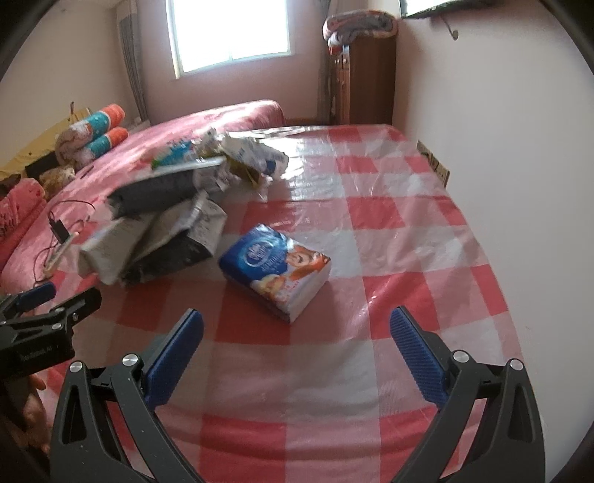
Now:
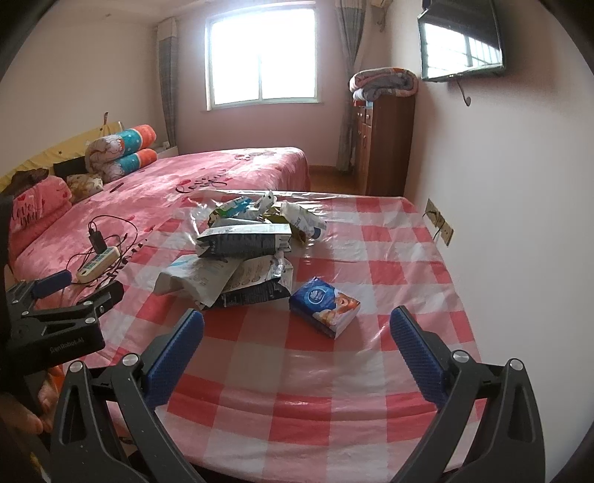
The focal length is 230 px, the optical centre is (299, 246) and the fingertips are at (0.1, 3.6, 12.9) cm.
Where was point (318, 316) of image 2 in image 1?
[259, 286]
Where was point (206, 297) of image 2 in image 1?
[108, 272]
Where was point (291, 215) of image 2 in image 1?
[232, 146]
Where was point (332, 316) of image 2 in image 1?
[280, 286]
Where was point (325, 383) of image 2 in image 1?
[273, 400]
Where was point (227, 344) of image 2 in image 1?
[144, 336]
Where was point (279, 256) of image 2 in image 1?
[198, 198]
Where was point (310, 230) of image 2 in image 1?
[261, 164]
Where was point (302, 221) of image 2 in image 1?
[247, 153]
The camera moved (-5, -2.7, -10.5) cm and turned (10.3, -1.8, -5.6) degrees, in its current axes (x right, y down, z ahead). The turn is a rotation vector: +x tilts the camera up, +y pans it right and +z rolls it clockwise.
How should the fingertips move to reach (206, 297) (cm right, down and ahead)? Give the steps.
In image 1: (108, 272)
Lens distortion: too large to triangulate
Depth ≈ 24.3 cm
Right of the camera ≈ -10.6 cm
Down from the camera ≈ 5.8 cm
From the fingertips = (right, down, depth) - fingertips = (-10.6, 5.8, 24.3) - (0.1, 3.6, 12.9) = (-10.7, 2.2, 11.4) cm
If I closed now, would that point be between the fingertips? no
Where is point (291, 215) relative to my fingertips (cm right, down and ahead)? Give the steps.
In image 1: (232, 146)
Lens distortion: too large to triangulate
Depth ≈ 36.9 cm
Right of the camera = (x - centre x) * depth / focal length = (291 - 299) * 36.9 / 230 = -1.3 cm
Down from the camera = (y - centre y) * depth / focal length = (215 - 246) * 36.9 / 230 = -5.0 cm
From the fingertips = (right, down, depth) - fingertips = (-1.3, -5.0, 36.9) - (0.1, 3.6, 12.9) = (-1.4, -8.6, 24.0) cm
If I closed now, would that point be between the fingertips? no
